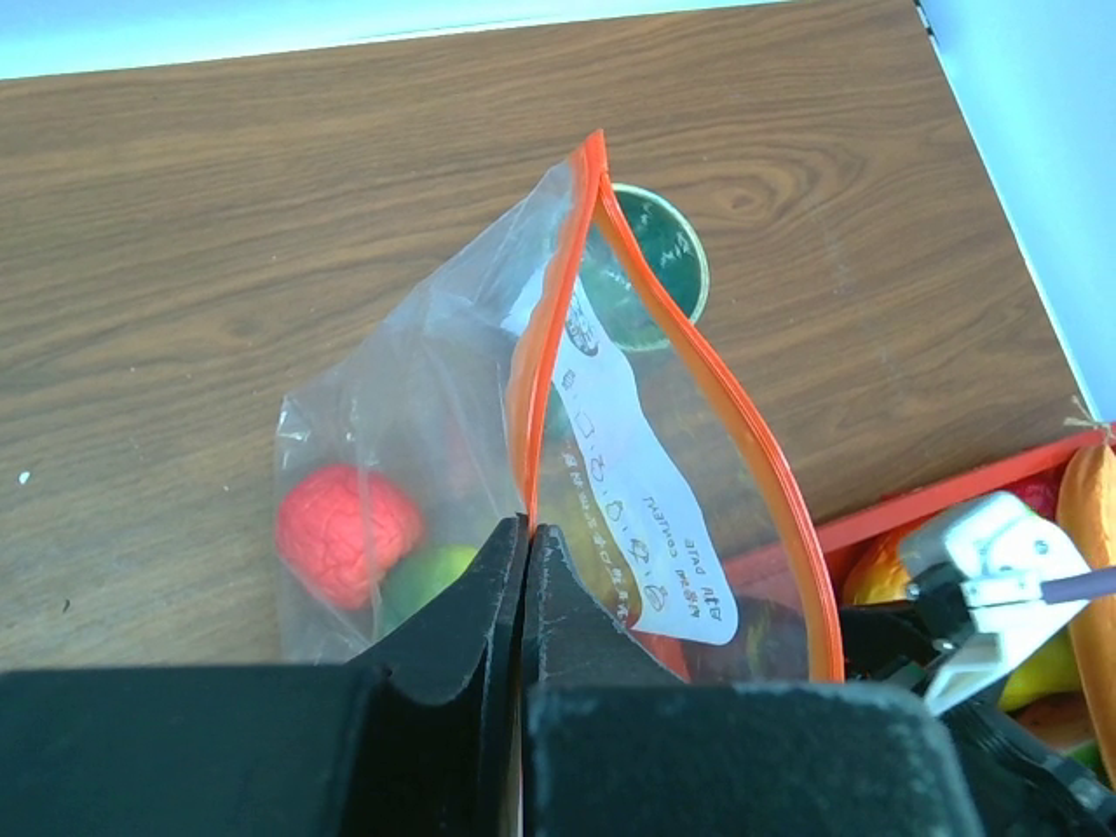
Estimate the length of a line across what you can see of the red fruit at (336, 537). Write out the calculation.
Real size ≈ 6.4 cm
Endpoints: (302, 581), (384, 478)
Size in the image = √((384 - 302)² + (581 - 478)²) = 132 px
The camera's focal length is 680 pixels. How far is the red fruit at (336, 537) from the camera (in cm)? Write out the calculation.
Depth = focal length · real size / size in the image = 680 · 6.4 / 132 = 33.0 cm
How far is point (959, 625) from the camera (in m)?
0.225
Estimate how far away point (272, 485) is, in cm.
35.4
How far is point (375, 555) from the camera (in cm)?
31.5
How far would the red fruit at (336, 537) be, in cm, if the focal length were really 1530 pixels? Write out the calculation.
Depth = focal length · real size / size in the image = 1530 · 6.4 / 132 = 74.2 cm
